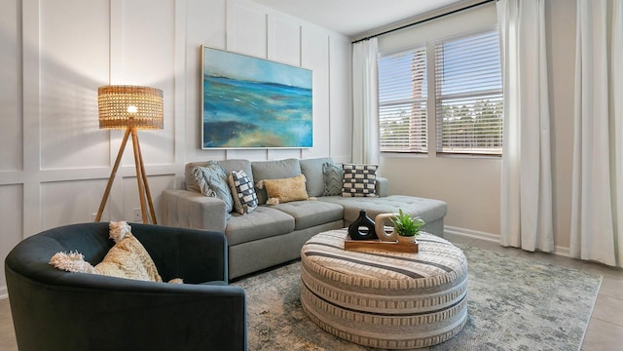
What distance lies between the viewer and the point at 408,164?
439 cm

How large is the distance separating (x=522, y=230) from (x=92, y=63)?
4.13 m

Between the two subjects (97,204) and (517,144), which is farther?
(517,144)

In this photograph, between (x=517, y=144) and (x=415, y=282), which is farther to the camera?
(x=517, y=144)

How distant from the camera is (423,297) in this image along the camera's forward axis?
1688 mm

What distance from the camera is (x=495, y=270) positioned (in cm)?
277

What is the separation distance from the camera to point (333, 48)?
4.62 meters

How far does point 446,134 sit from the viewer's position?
403 cm

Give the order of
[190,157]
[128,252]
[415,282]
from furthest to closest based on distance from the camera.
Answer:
[190,157]
[415,282]
[128,252]

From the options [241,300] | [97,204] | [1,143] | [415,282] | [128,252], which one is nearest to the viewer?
[241,300]

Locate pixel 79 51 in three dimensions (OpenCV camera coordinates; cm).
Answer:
(-175, -94, 254)

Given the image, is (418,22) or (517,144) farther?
(418,22)

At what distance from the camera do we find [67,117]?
2.51 meters

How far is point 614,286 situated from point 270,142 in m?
3.25

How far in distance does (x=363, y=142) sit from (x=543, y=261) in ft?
8.28

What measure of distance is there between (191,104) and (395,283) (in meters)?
2.52

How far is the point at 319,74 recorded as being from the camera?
4453 millimetres

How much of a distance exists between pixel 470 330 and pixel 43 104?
316cm

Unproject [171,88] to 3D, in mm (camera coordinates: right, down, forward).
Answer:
(-1281, -799, 3076)

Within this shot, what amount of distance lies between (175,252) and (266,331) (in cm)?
69

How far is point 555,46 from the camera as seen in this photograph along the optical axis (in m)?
3.19

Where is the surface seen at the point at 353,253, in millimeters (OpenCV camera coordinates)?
(254, 465, 2014)

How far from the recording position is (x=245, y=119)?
3566 millimetres
